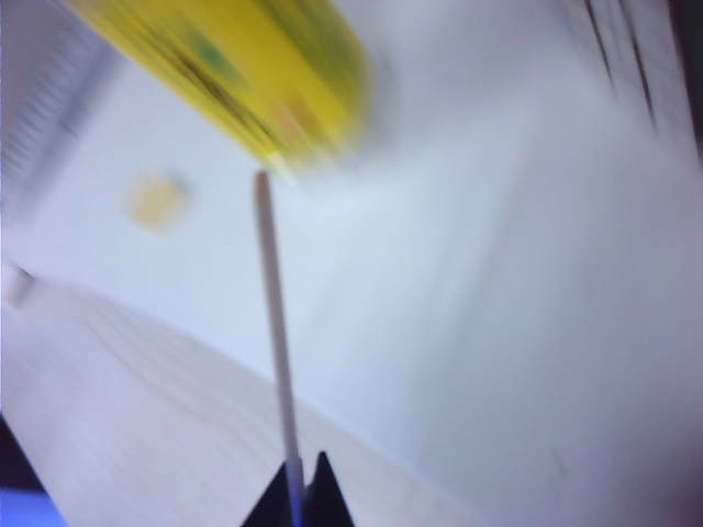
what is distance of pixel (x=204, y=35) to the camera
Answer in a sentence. From the viewpoint of this photo, pixel (x=204, y=35) is 15.2 cm away.
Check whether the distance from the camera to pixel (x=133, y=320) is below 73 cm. yes
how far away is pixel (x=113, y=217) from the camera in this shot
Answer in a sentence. The estimated depth of pixel (x=113, y=217) from the camera is 35.3 cm.
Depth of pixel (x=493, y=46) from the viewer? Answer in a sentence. From the lens, pixel (x=493, y=46) is about 20.4 cm away.
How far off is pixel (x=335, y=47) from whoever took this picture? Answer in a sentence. Pixel (x=335, y=47) has a depth from the camera of 18.3 cm.
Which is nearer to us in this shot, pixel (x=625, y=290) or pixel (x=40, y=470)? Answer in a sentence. In this photo, of pixel (x=625, y=290) and pixel (x=40, y=470), the one closer to the camera is pixel (x=625, y=290).
